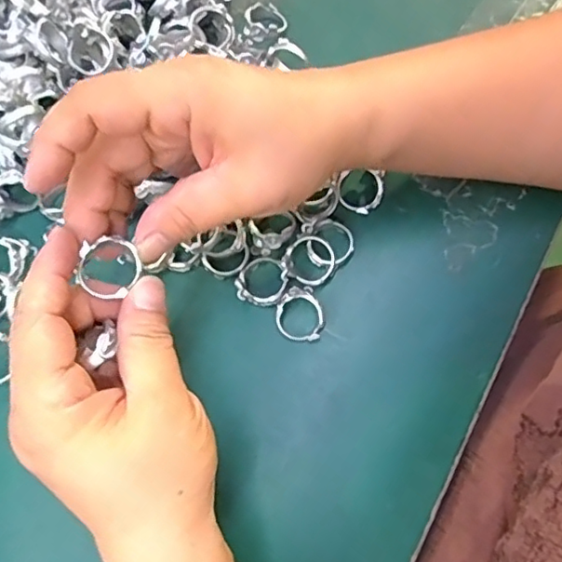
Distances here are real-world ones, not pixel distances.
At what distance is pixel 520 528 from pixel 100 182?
0.212m

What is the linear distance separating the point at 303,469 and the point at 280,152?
159 millimetres

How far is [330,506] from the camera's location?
28.3 centimetres

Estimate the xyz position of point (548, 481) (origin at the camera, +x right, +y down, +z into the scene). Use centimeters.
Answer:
(10.2, 7.6, 21.8)

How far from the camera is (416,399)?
0.290 m

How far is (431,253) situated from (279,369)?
10.2 centimetres

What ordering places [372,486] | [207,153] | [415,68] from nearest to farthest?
[207,153]
[415,68]
[372,486]

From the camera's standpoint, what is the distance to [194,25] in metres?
0.331

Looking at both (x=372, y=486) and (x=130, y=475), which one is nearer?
(x=130, y=475)

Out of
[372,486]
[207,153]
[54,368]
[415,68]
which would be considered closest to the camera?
[54,368]

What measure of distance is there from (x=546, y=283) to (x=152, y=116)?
32.2 cm

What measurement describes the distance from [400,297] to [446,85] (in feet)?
0.362

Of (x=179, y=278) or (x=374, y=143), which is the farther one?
(x=179, y=278)

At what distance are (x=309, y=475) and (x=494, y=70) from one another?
207 mm

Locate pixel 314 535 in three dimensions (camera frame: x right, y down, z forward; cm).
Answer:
(1.6, 12.2, 27.8)

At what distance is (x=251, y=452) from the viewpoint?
29.2 cm

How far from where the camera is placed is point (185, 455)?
0.215 m

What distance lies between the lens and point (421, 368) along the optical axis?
11.57 inches

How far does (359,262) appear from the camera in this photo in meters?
0.310

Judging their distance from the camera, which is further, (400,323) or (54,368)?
(400,323)

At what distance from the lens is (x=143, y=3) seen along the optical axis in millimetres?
357

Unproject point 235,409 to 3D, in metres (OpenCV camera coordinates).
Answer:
(-0.023, 0.066, 0.298)

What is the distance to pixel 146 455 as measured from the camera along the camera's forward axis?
21.0 cm
